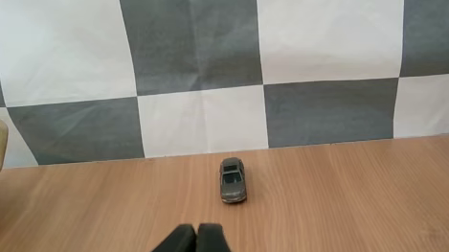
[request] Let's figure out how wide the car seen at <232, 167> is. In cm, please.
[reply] 2.4
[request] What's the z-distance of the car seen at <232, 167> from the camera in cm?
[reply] 39.0
